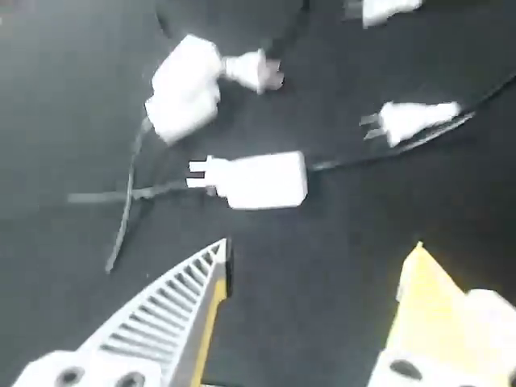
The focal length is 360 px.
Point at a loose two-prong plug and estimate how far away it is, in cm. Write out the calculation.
Position in the image: (415, 118)
Opposite edges: (403, 102), (417, 134)
Apparent size = √((417 - 403)² + (134 - 102)²) = 35 px
Real size ≈ 2.3 cm
Depth = focal length · real size / apparent size = 360 · 2.3 / 35 = 23.7 cm
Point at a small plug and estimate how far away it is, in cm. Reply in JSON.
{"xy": [251, 72], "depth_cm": 25.8}
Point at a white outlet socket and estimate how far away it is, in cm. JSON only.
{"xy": [184, 88], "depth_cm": 25.5}
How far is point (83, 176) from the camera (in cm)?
28.3
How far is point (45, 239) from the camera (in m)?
0.275
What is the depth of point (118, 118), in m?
0.290
